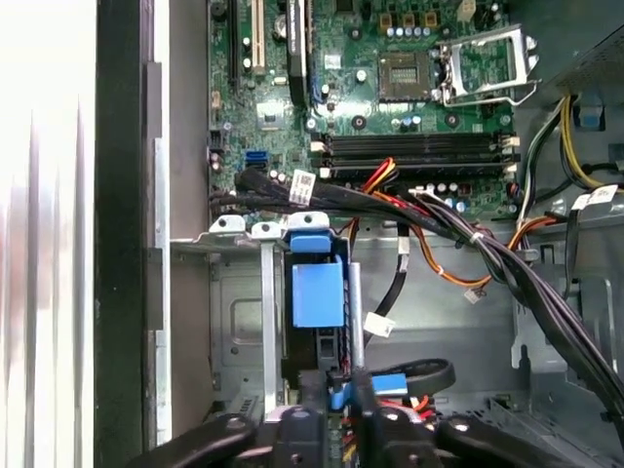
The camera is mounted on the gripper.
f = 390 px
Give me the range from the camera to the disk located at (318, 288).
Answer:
Looks like 16.2cm.
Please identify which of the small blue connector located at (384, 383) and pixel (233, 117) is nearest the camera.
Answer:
The small blue connector located at (384, 383), I think.
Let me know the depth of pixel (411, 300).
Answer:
31.6cm.
